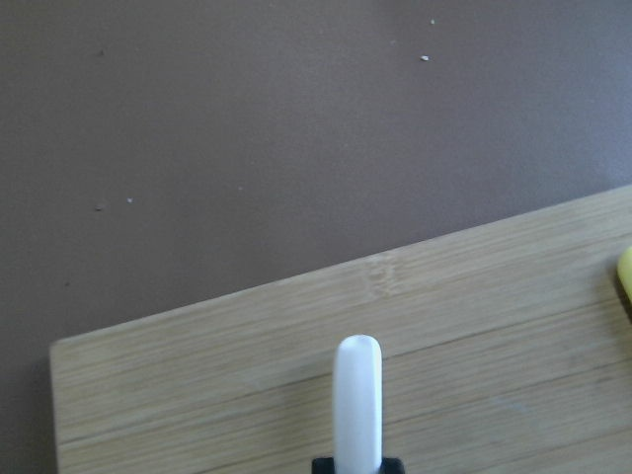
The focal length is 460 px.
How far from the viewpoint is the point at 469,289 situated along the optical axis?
7.19 inches

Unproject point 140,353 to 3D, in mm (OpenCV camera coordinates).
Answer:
(-72, 48, 186)

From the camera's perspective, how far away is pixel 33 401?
0.200m

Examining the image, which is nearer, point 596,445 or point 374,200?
point 596,445

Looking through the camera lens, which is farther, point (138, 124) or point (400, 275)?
point (138, 124)

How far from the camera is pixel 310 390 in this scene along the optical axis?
176 millimetres

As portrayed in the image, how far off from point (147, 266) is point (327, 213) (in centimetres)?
8.9

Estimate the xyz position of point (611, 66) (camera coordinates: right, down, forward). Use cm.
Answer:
(14.8, -8.5, 22.8)

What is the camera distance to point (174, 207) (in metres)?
0.224

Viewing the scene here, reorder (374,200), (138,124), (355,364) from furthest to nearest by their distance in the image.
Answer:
(138,124) > (374,200) > (355,364)

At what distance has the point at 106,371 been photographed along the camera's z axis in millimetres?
185

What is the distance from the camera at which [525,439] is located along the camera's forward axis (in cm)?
16.4

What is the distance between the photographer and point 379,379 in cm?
15.1

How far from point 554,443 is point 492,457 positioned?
23 mm

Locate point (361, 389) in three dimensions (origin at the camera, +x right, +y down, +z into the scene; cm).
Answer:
(1.4, 5.0, 14.7)

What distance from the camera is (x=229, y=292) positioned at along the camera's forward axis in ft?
0.683

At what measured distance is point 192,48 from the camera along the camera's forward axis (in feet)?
0.834

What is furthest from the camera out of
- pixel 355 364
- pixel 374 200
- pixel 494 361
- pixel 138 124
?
pixel 138 124

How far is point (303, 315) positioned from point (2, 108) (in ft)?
0.688

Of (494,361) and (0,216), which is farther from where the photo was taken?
(0,216)

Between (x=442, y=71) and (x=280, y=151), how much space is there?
93 mm

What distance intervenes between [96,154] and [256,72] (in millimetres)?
94

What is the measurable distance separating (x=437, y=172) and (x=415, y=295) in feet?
0.219
